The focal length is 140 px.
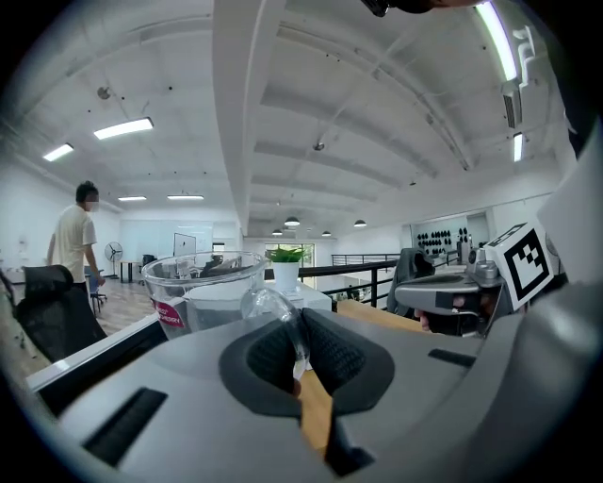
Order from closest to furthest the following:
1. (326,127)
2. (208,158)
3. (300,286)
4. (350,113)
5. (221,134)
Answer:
(300,286), (221,134), (350,113), (326,127), (208,158)

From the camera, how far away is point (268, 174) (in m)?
4.27

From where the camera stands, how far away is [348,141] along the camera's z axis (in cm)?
298.7

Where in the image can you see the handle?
[274, 306]

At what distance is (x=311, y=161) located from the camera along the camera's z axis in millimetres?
3779

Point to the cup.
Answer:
(203, 292)

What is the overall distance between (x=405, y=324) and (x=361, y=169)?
182.33 inches

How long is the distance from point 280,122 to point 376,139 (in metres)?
2.24

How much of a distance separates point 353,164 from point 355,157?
1.173 feet

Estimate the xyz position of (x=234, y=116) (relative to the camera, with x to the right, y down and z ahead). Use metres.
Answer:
(-0.529, -0.986, 0.866)

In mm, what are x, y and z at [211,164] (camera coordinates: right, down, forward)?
(-2616, -2215, 3518)

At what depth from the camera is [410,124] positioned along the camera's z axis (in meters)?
2.11

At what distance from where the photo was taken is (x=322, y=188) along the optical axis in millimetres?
5151

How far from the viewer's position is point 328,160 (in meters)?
3.77

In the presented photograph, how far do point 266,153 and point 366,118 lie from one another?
2.52 meters

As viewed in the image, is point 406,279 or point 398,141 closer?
point 406,279

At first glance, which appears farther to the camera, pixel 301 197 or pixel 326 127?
pixel 301 197

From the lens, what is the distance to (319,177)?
181.06 inches

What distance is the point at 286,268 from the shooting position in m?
0.53
